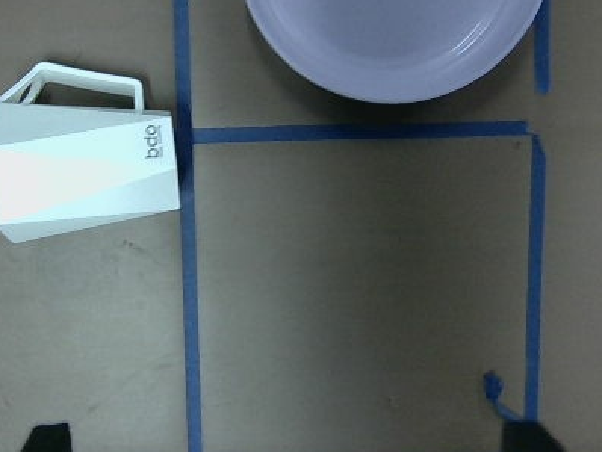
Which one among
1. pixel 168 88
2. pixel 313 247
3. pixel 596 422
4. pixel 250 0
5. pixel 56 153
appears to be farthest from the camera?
pixel 596 422

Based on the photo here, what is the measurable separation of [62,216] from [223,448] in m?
0.212

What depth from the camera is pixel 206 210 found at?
1.539ft

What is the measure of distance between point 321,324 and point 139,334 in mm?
126

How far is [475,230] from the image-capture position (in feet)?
1.629

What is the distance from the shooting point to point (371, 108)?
1.542 feet

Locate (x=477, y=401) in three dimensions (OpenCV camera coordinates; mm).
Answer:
(124, 124, 522)

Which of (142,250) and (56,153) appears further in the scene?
(142,250)

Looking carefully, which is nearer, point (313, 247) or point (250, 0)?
point (250, 0)

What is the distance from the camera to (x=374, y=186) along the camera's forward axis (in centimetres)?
48.1

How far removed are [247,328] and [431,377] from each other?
0.136m

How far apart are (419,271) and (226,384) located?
15.6cm

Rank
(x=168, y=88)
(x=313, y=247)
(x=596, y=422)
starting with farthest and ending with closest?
1. (x=596, y=422)
2. (x=313, y=247)
3. (x=168, y=88)

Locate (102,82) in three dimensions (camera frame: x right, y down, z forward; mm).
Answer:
(-126, -91, 430)

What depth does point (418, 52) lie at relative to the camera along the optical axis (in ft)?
1.511

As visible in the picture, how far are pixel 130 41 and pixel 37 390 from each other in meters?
0.247

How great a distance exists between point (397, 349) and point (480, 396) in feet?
0.232

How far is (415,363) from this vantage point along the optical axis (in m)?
0.510

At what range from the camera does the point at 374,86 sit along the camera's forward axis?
0.452m

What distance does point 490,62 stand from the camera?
0.449 m

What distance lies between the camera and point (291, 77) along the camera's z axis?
459mm

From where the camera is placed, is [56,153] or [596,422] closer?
[56,153]

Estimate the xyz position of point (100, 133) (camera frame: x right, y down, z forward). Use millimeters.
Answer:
(-115, -53, 391)
